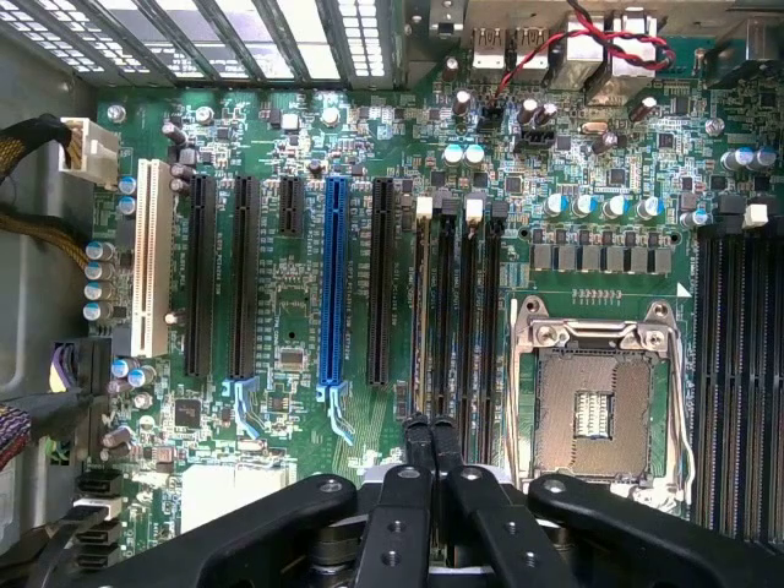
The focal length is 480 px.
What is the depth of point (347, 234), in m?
0.217
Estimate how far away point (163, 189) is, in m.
0.211
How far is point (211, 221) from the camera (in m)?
0.217
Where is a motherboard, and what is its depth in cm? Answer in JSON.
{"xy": [341, 263], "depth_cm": 21.1}
